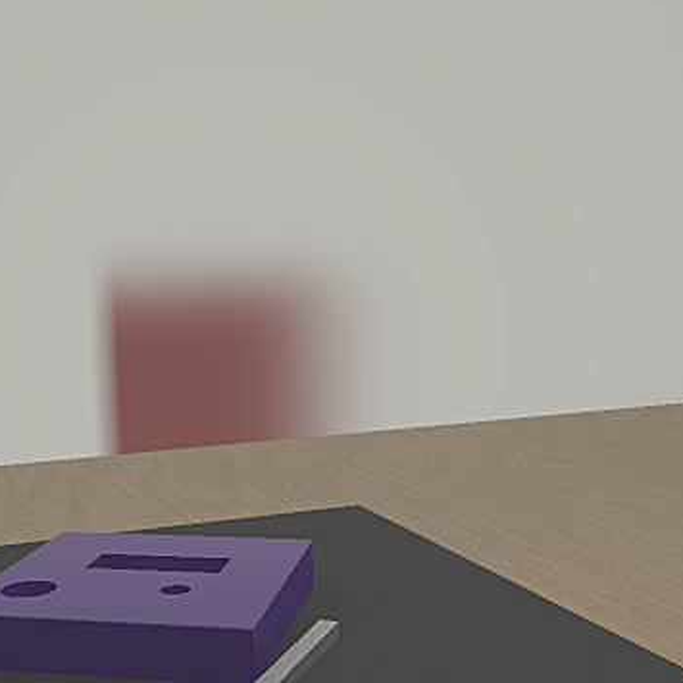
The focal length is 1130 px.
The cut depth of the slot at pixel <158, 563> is 0.7 centimetres.
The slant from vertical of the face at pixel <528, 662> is 90 degrees.
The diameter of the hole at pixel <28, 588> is 2.6 centimetres.
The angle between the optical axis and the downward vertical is 85 degrees.
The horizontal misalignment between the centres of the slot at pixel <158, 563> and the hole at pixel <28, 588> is 6.9 centimetres.
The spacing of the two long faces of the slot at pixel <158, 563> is 2.6 centimetres.
